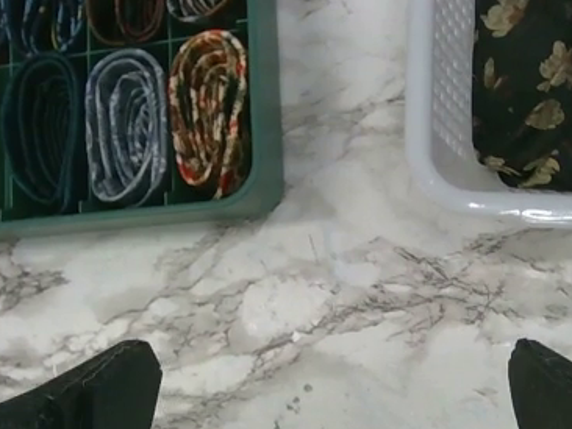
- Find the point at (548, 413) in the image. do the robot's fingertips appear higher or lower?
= higher
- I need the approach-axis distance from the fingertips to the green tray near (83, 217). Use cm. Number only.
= 19.5
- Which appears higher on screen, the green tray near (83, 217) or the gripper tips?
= the green tray near (83, 217)
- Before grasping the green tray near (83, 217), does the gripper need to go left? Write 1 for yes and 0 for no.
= 1
